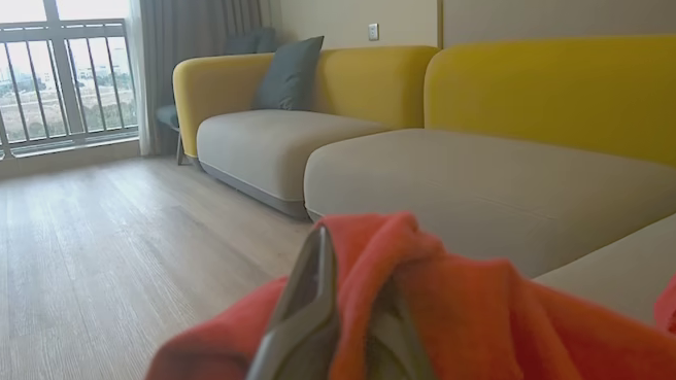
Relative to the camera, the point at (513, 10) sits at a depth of 196 cm.
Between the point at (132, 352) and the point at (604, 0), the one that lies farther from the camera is the point at (604, 0).
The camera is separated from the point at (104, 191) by 279 cm.
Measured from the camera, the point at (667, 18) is 147 cm away.
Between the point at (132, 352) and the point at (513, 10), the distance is 179 cm.
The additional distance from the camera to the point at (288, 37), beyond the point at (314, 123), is 142 cm.
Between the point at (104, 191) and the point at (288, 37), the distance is 167 cm.
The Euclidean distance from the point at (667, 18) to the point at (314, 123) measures 136 cm.
